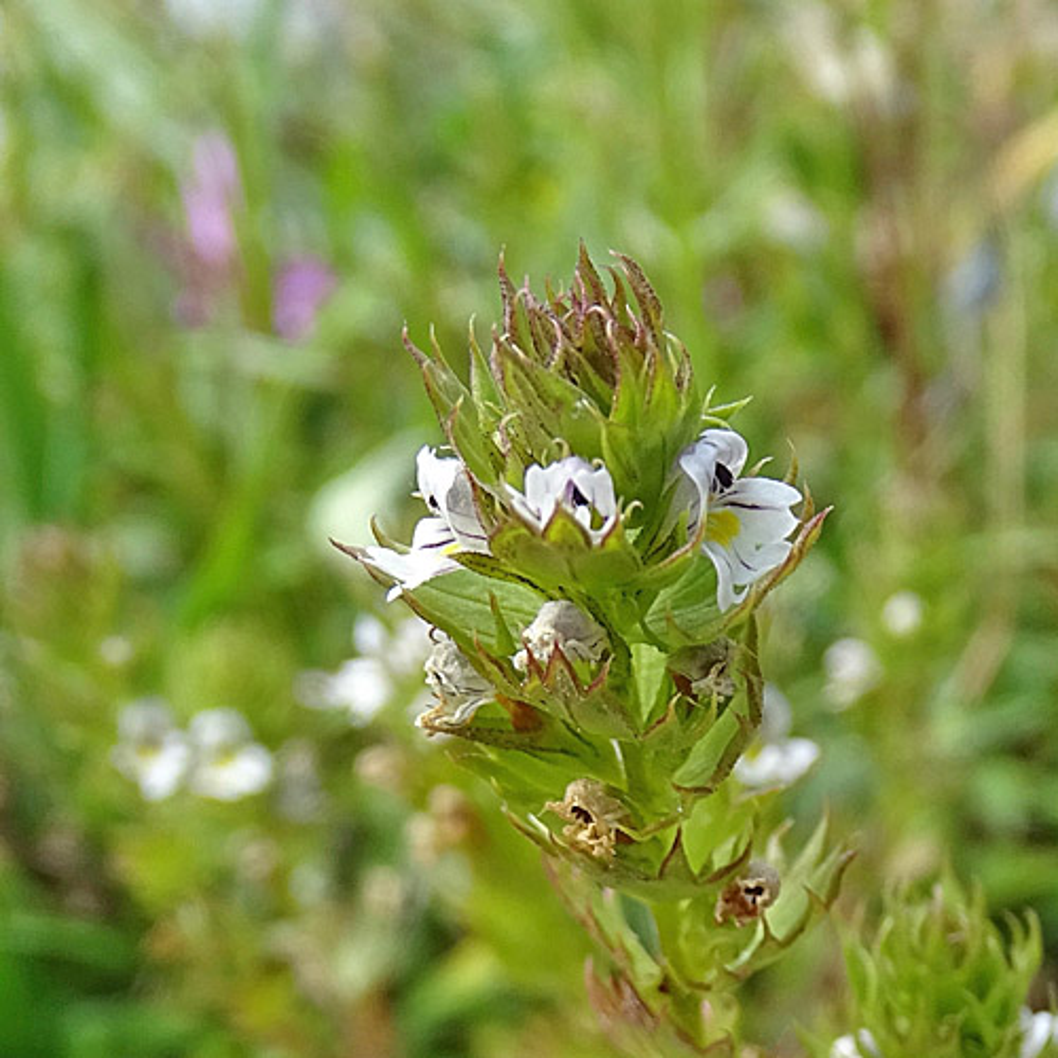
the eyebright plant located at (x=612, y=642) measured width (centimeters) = 2.1
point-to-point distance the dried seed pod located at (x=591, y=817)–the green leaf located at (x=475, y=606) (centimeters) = 1.3
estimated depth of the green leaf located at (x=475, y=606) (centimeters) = 10.9
